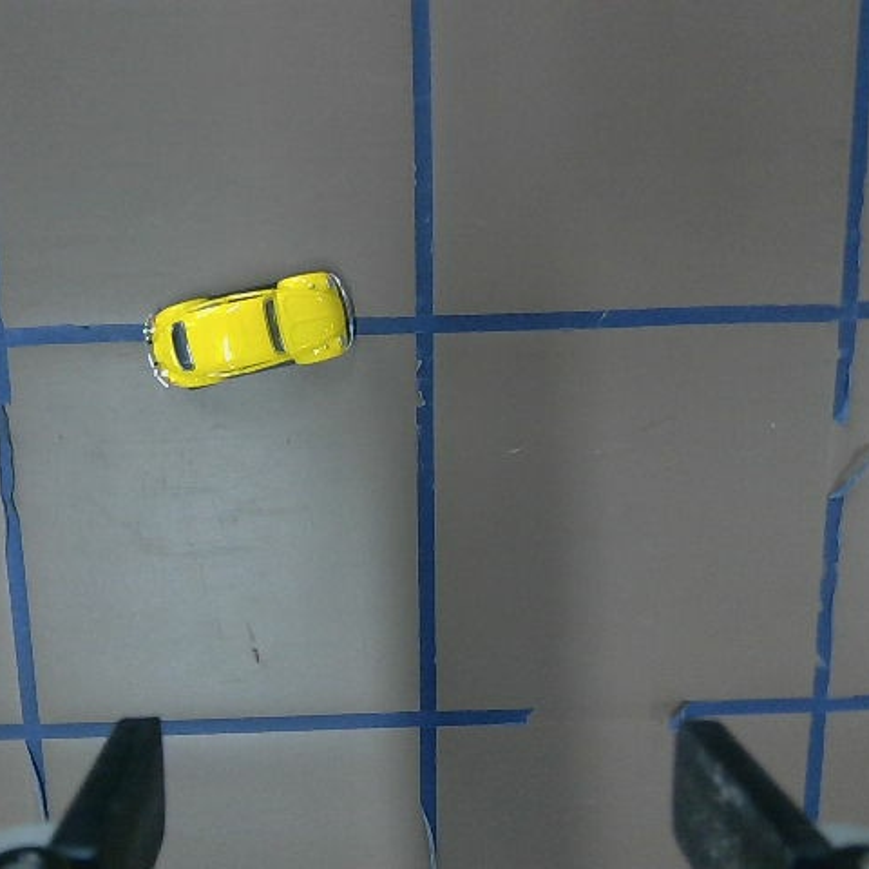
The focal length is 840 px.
- How far should the fingers shift up or down, in the wrist frame, to be in line with the yellow beetle car in cm? Answer in JSON. Positive means down.
- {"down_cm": -8}
- Find the left/right offset of the yellow beetle car relative to the tips of the gripper. Answer in cm. Answer in JSON. Use signs: + is right.
- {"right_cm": -9}
- How far forward, along the gripper's axis, is the yellow beetle car from the tips of the jaws in cm? Answer in JSON.
- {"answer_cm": 30}
